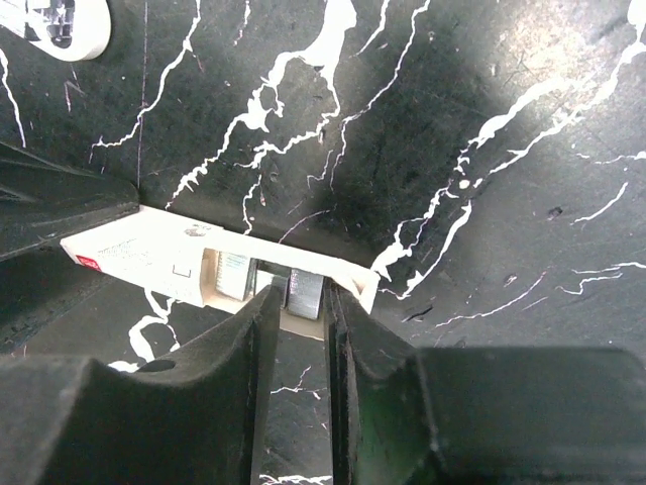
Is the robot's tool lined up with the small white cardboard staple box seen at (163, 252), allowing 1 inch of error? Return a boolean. False
